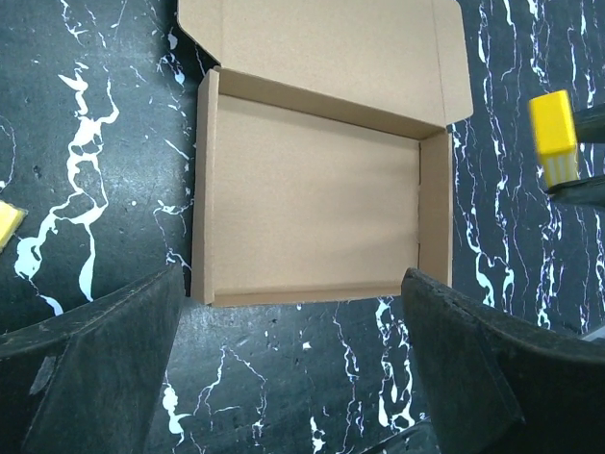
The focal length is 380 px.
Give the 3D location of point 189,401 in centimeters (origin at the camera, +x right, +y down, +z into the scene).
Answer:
(-6.8, 10.6, 22.6)

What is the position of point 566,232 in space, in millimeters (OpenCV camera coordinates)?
(327, 7, 469)

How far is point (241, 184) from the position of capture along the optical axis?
0.245 meters

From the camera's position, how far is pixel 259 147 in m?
0.253

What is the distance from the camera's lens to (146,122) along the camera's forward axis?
0.714 feet

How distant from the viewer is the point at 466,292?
14.34 inches

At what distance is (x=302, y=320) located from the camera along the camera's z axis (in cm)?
26.9

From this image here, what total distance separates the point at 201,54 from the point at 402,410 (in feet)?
1.029

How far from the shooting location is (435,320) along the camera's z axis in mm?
112

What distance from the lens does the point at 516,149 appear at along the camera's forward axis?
1.365 feet

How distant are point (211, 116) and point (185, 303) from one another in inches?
4.36

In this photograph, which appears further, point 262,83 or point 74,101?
point 262,83

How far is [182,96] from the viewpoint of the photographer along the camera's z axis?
22.9cm

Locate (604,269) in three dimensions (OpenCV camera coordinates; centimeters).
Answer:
(41.7, 5.9, 52.3)

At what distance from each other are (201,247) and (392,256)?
167 millimetres

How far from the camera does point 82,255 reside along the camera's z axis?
199 mm

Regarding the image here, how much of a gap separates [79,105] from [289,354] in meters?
0.200

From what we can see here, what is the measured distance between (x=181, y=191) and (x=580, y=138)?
236 mm

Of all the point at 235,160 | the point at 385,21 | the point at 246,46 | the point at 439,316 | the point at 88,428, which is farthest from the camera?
the point at 385,21

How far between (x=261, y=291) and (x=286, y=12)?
0.182 metres

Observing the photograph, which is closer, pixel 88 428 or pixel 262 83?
pixel 88 428

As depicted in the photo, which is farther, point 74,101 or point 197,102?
point 197,102

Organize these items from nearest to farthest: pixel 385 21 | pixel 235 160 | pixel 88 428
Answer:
1. pixel 88 428
2. pixel 235 160
3. pixel 385 21
